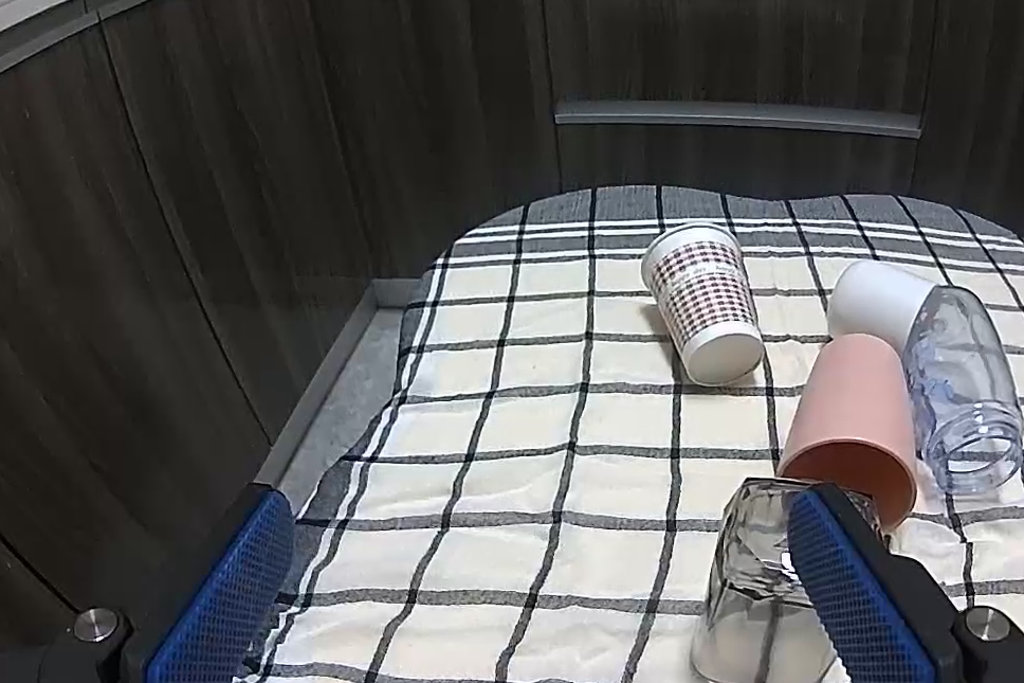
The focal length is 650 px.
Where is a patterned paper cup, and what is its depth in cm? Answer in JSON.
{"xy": [692, 268], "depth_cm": 41.5}
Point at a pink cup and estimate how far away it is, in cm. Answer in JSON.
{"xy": [851, 435], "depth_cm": 27.5}
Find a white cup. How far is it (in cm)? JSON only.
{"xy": [874, 297], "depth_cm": 37.9}
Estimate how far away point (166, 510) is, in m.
0.680
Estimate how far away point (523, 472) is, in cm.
36.8
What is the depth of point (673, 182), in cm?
103.2
